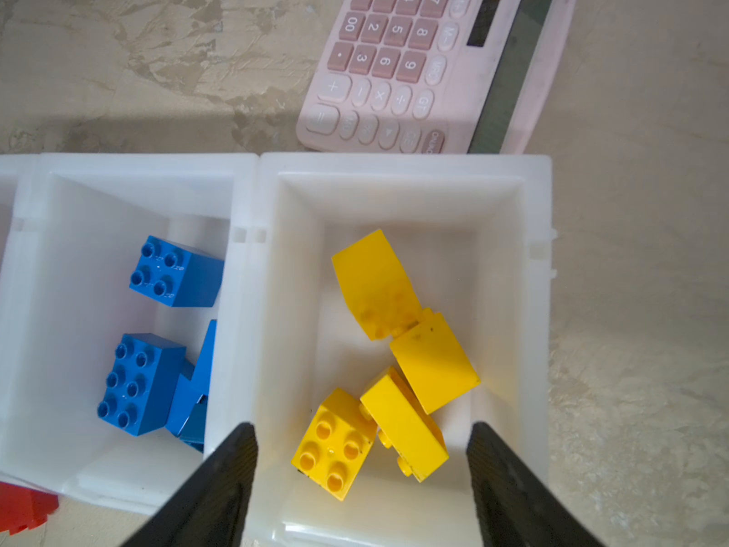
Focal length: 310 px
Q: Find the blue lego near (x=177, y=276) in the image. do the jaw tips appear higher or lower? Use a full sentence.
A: The jaw tips are lower in the image.
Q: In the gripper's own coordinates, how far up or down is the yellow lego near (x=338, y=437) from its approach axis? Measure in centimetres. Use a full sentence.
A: In the gripper's own frame, the vertical correction needed to align with the yellow lego near (x=338, y=437) is 5.2 centimetres down.
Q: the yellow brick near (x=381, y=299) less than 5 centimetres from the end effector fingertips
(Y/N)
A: N.
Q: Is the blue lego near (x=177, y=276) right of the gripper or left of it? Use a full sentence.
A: Compared with the jaws, the blue lego near (x=177, y=276) is off to the left.
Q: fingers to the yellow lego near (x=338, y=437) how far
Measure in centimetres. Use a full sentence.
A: From the end effector fingertips to the yellow lego near (x=338, y=437) it is 6.7 centimetres.
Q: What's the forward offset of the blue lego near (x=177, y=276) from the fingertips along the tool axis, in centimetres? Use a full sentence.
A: The fingertips would draw even with the blue lego near (x=177, y=276) after a forward move of 9.7 centimetres.
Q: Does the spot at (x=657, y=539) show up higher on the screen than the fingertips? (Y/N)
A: N.
